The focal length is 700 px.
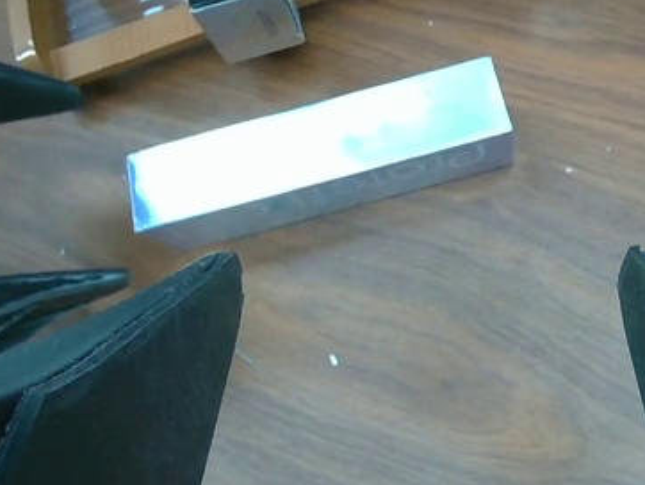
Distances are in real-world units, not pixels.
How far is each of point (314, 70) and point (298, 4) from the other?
34 millimetres

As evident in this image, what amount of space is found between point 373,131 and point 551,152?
0.09m

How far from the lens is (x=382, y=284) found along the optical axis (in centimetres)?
32.6

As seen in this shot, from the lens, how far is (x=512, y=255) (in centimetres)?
31.3

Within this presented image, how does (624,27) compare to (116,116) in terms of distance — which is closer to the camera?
(624,27)

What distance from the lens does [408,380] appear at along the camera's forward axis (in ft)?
1.03

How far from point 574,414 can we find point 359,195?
13.5 centimetres

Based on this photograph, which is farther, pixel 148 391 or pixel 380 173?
pixel 380 173

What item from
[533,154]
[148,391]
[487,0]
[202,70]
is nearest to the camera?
[148,391]

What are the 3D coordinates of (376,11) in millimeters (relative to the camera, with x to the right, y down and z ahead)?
(28, -121, 361)

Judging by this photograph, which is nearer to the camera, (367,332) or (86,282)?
(86,282)

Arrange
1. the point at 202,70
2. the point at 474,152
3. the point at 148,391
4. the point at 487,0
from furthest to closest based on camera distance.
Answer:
the point at 202,70
the point at 487,0
the point at 474,152
the point at 148,391

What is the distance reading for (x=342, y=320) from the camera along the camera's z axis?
328 mm

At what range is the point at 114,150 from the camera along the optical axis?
382 millimetres

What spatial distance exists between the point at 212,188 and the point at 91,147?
0.350 ft

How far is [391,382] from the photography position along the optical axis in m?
0.32

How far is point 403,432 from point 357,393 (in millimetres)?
27

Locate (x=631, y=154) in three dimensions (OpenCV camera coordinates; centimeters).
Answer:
(14.4, -4.1, 30.8)

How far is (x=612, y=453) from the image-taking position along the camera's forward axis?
28.3 cm

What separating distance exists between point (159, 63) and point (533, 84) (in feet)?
0.66

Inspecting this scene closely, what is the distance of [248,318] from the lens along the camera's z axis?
0.34 metres

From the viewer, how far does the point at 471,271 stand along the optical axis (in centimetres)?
31.6

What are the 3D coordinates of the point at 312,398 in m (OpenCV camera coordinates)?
(-0.003, 0.069, 0.323)
